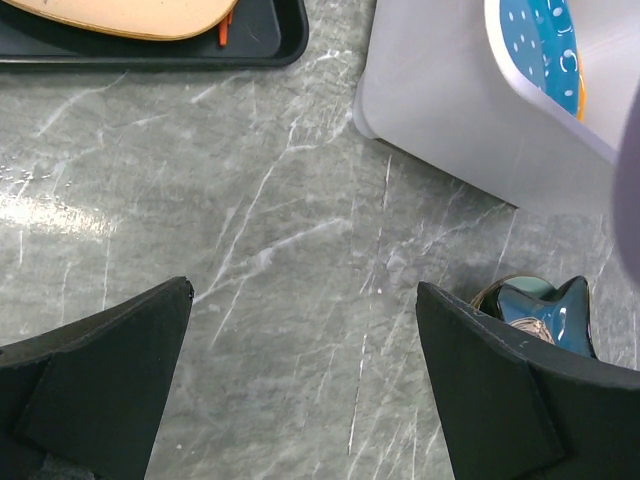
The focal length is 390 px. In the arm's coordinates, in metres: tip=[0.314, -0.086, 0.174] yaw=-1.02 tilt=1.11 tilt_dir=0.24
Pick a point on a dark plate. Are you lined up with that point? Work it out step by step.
Dark plate: at (270, 29)
Spot straight below the gripper: (194, 291)
Offset right in the image ≈ 0.048 m
Offset up in the image ≈ 0.221 m
Image right, in the arm's axes = (cos(yaw), sin(yaw)) = (cos(-1.02), sin(-1.02)) = (0.523, -0.852)
Image up, in the arm's axes = (-sin(yaw), cos(yaw)) = (0.852, 0.523)
Move = offset right * image right + offset up * image up = 0.048 * (0.523, -0.852) + 0.221 * (0.852, 0.523) = (0.213, 0.075) m
Target = tip + move = (0.314, -0.086) + (0.213, 0.075) = (0.527, -0.011) m
Length of the move = sqrt(0.213^2 + 0.075^2) = 0.226 m
Lined up (within 0.02 m)? 0.226 >= 0.02, so no
